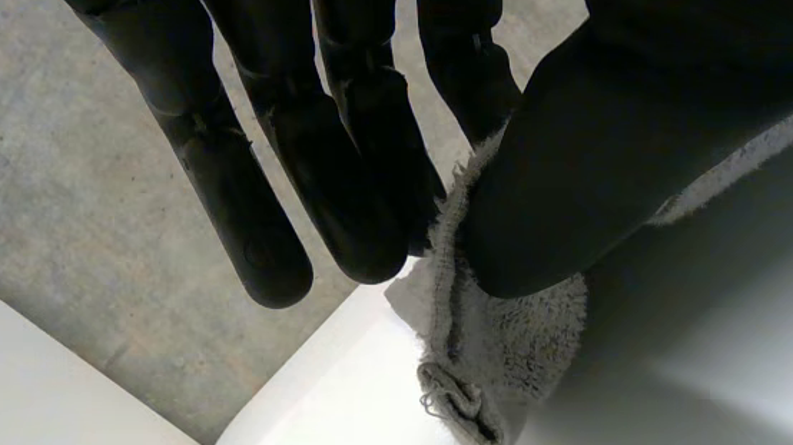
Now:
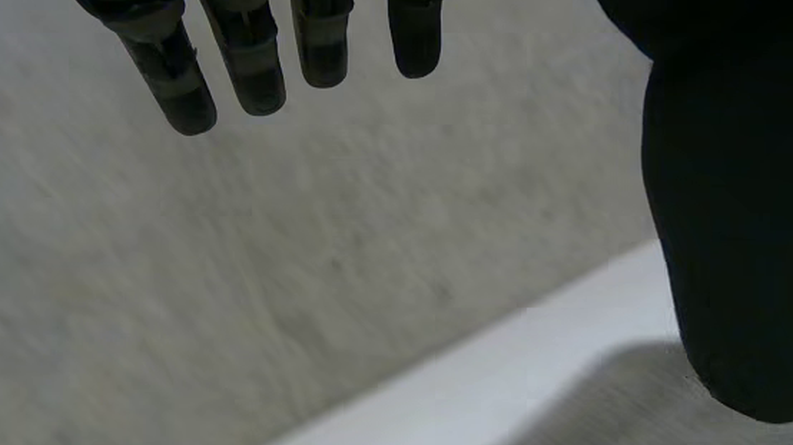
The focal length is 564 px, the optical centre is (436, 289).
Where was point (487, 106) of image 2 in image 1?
out of view
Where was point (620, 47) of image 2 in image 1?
out of view
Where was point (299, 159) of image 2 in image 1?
out of view
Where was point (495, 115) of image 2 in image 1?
out of view
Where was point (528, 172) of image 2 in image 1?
out of view
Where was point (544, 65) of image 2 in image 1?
out of view
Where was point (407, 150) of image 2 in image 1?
out of view
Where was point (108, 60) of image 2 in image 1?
out of view
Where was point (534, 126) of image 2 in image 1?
out of view
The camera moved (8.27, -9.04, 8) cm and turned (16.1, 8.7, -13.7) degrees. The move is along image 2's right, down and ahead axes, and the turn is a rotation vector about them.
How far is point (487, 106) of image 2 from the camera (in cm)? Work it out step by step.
Match in image 1: out of view, so can't triangulate
Depth by eye ~ 67.4 cm
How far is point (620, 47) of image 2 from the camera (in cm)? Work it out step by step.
Match in image 1: out of view, so can't triangulate
Depth by eye ~ 75.7 cm
